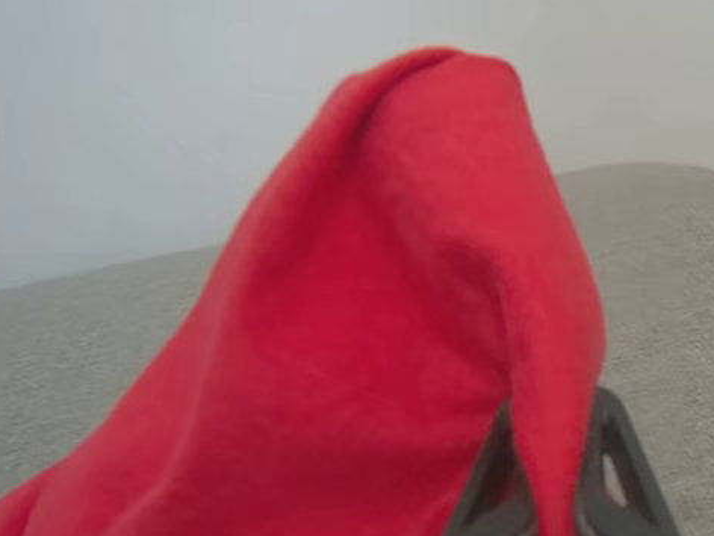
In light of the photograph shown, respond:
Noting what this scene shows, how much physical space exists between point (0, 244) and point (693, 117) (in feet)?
1.593

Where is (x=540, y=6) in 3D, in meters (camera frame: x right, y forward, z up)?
(0.119, 0.492, 0.173)

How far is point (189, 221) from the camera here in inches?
22.04

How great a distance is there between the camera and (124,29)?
0.490 meters

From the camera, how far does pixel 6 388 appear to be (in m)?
0.272

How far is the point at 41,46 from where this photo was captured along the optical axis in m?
0.492

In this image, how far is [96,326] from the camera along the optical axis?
0.292 meters

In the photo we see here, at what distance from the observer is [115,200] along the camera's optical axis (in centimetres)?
54.8

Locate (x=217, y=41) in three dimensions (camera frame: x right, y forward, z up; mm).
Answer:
(-79, 497, 134)

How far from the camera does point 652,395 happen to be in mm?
231

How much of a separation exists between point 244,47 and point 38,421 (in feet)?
0.997

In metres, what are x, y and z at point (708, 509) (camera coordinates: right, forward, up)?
(0.098, 0.192, -0.069)

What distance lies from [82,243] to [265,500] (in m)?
0.456

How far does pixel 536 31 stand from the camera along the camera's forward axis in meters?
0.501

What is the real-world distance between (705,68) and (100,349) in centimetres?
44.8

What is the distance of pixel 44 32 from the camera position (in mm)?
488
